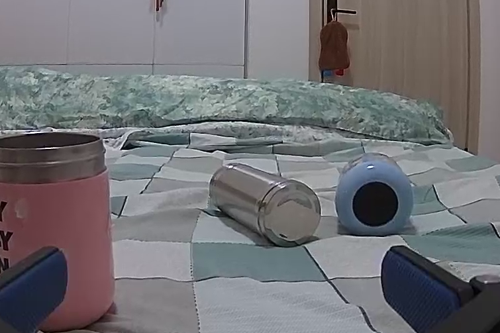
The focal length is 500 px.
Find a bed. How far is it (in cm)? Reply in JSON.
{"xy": [280, 303], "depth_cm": 30.4}
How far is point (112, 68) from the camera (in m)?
2.232
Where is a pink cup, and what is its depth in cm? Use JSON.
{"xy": [46, 226], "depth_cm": 24.9}
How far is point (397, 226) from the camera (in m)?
0.458
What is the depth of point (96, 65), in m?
2.229
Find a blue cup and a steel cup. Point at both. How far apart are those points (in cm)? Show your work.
Blue cup: pixel (373, 194), depth ≈ 46.1 cm
Steel cup: pixel (264, 202), depth ≈ 44.9 cm
Offset in the image plane ≈ 10.7 cm
Depth offset = 46.1 - 44.9 = 1.2 cm
Distance = sqrt(offset in the image plane^2 + depth offset^2) = sqrt(10.7^2 + 1.2^2) = 10.8 cm
